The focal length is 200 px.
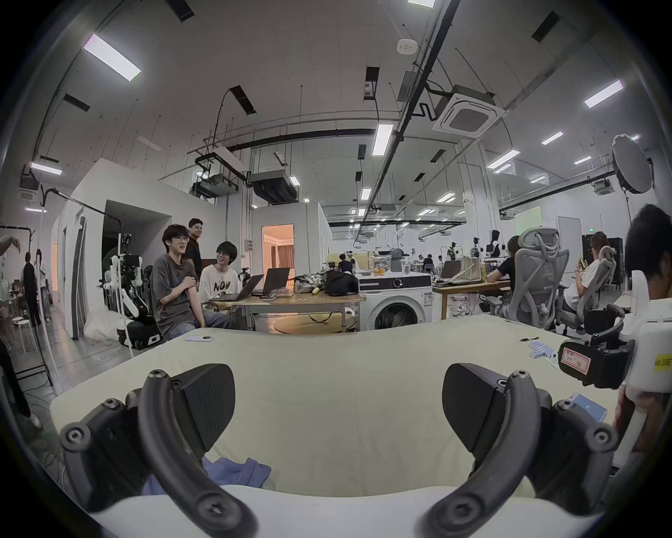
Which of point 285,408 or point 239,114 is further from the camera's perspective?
point 239,114

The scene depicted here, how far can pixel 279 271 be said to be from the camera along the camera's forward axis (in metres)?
1.659

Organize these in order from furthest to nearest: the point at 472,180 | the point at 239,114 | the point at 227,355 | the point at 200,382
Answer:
1. the point at 472,180
2. the point at 239,114
3. the point at 227,355
4. the point at 200,382

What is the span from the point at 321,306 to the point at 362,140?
6.503m

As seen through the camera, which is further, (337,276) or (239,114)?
(239,114)

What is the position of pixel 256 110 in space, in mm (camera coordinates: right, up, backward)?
(-2149, 4256, -3942)

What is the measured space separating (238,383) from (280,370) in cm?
16.9

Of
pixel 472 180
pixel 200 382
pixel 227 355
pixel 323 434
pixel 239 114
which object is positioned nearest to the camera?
pixel 200 382

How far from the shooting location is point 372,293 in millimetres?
1459

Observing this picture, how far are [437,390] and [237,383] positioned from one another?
63.6 cm

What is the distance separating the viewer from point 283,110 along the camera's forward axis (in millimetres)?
4089

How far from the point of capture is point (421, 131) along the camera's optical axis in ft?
16.438

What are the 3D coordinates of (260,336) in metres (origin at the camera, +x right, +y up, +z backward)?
(-0.436, -0.381, -1.050)

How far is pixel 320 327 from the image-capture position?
166.3cm

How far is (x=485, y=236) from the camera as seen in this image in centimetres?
528.7

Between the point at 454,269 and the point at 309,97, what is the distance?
5.074 m

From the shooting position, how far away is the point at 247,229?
19.882 feet

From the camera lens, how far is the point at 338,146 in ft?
20.029

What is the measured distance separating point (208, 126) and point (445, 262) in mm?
6698

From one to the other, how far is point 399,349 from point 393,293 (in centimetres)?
66.8

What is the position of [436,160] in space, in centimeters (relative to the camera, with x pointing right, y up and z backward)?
(398.0, 435.2, -654.2)

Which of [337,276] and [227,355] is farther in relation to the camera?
[337,276]

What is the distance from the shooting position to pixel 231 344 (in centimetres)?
89.0
